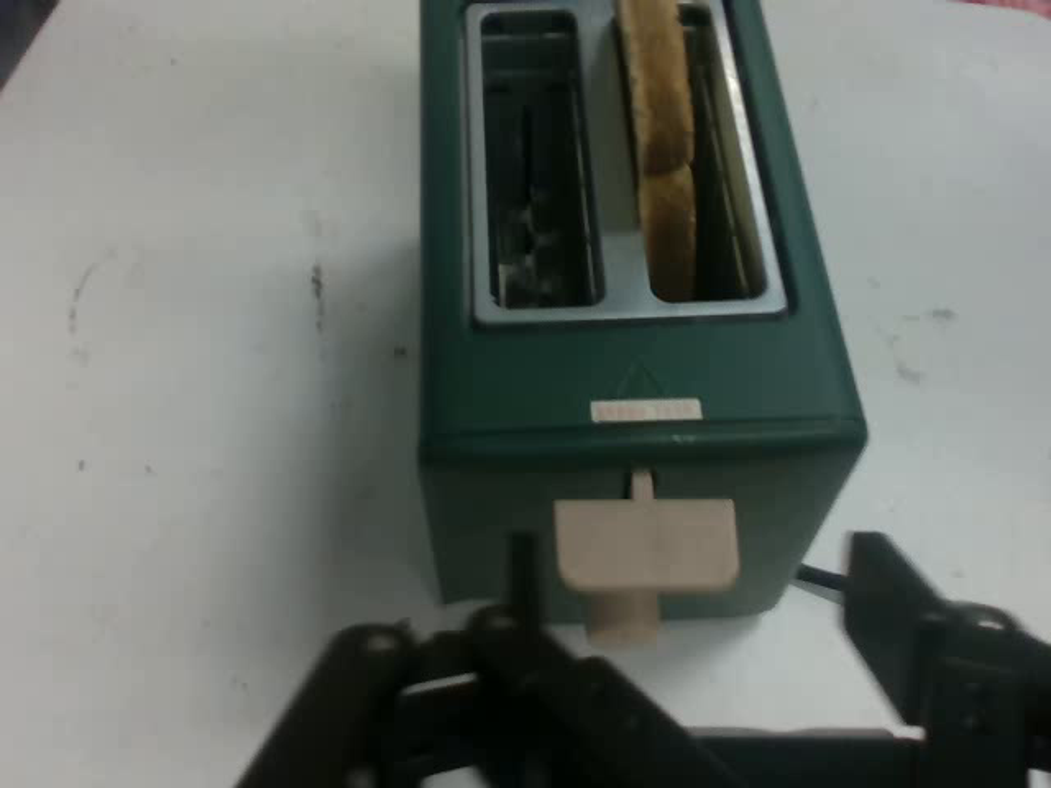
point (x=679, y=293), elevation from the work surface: 14 centimetres
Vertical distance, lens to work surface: 40 centimetres
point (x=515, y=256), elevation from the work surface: 6 centimetres
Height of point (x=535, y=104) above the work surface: 12 centimetres
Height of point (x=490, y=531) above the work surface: 11 centimetres
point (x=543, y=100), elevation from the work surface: 13 centimetres
